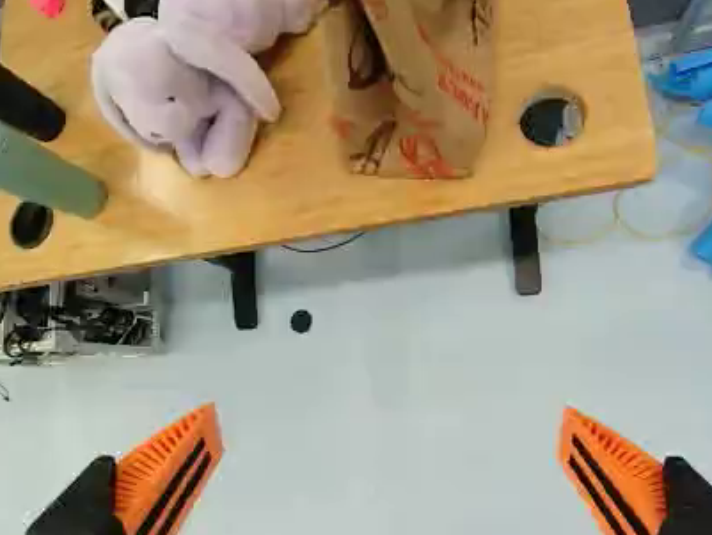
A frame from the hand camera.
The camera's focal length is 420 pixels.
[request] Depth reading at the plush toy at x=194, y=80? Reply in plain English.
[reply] The photo places the plush toy at x=194, y=80 at a depth of 54.9 centimeters.
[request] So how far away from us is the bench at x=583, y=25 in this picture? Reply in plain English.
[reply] In this image, the depth of the bench at x=583, y=25 is roughly 56.9 centimeters.
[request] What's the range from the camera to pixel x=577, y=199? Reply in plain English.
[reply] Pixel x=577, y=199 lies at roughly 119.8 centimeters from the camera.
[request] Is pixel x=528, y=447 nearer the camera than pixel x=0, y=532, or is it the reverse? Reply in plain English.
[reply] Of pixel x=528, y=447 and pixel x=0, y=532, the one in front from the camera's view is pixel x=528, y=447.
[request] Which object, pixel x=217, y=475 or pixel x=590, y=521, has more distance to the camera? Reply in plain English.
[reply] Given pixel x=217, y=475 and pixel x=590, y=521, the farther one from the lens is pixel x=217, y=475.
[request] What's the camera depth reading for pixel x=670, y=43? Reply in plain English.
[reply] Pixel x=670, y=43 is at a depth of 116.3 centimeters.
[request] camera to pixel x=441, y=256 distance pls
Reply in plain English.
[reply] From the viewpoint of this photo, pixel x=441, y=256 is 127.7 centimeters away.
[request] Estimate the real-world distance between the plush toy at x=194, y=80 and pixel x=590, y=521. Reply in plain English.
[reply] A straight line from the plush toy at x=194, y=80 to pixel x=590, y=521 would be 125.3 centimeters long.
